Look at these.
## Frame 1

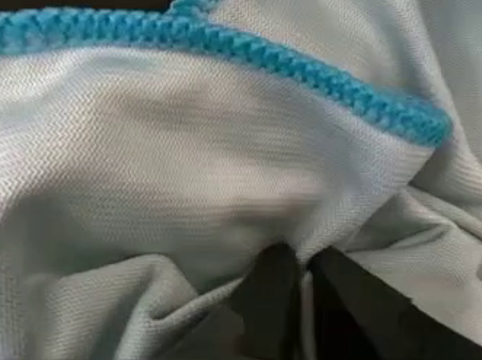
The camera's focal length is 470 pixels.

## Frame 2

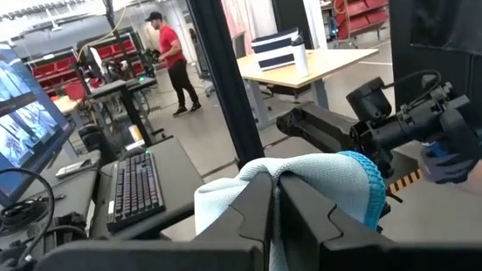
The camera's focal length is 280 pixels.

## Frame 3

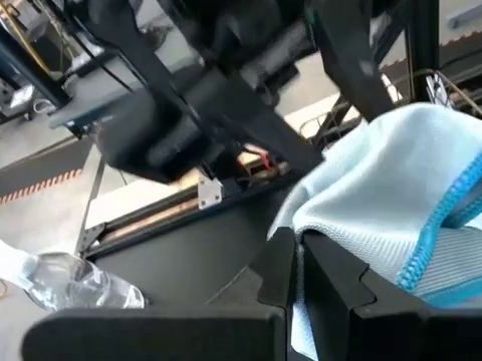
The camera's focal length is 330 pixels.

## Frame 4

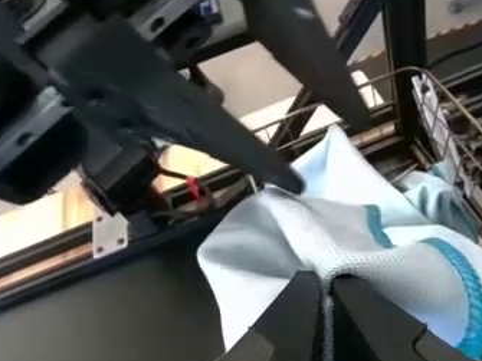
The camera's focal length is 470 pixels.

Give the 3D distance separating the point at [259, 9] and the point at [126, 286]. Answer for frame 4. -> 499 mm
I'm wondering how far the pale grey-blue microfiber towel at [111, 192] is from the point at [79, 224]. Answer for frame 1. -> 9 mm
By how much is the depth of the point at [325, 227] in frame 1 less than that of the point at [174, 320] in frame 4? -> 447 mm
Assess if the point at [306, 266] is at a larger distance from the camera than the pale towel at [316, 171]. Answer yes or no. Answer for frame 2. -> no
